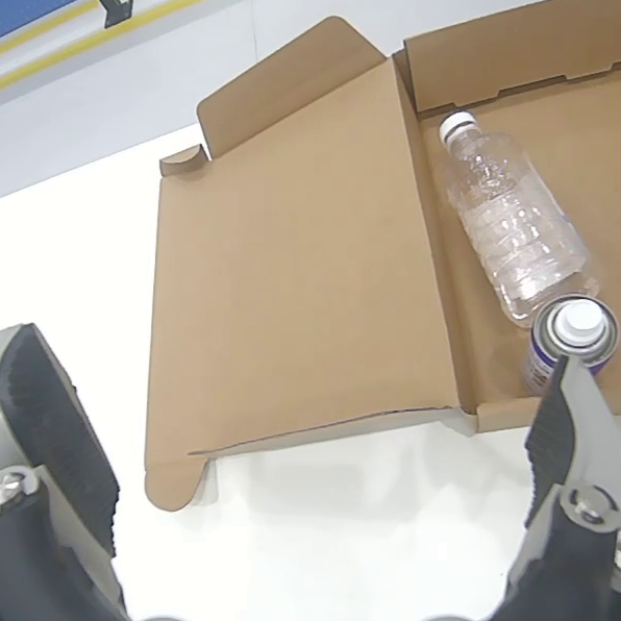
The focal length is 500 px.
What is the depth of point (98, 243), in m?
0.540
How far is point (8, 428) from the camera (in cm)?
8.8
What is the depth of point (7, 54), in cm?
234.9
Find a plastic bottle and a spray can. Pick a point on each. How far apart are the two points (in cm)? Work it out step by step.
Plastic bottle: at (528, 246), depth ≈ 33.7 cm
Spray can: at (579, 326), depth ≈ 25.9 cm
Offset in the image plane ≈ 5.6 cm
Depth offset = 33.7 − 25.9 = 7.8 cm
Distance = √(offset in the image plane² + depth offset²) = √(5.6² + 7.8²) = 9.6 cm
